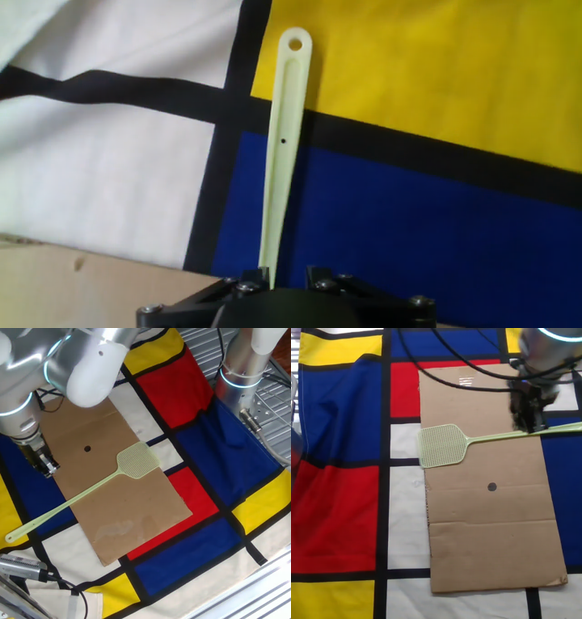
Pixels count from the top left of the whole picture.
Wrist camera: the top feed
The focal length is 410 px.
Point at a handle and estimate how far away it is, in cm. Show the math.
Position in the image: (283, 136)
Endpoints: (266, 156), (295, 158)
Size in the image = √((295 − 266)² + (158 − 156)²) = 29 px
True size ≈ 2.1 cm
Depth = focal length × true size / size in the image = 410 × 2.1 / 29 = 29.7 cm
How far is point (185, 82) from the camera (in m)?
0.30
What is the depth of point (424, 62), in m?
0.30
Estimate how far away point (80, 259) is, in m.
0.30
